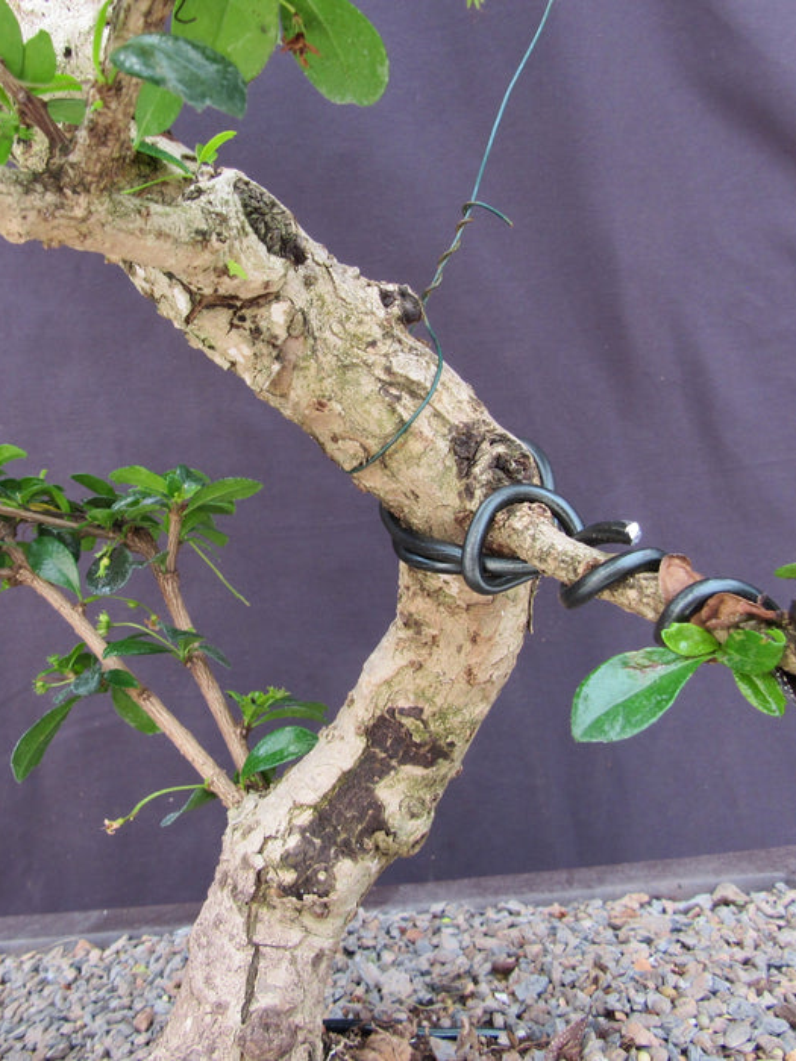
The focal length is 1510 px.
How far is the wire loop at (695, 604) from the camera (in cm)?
31.7
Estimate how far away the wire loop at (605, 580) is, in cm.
33.0
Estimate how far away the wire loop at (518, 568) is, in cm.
36.4
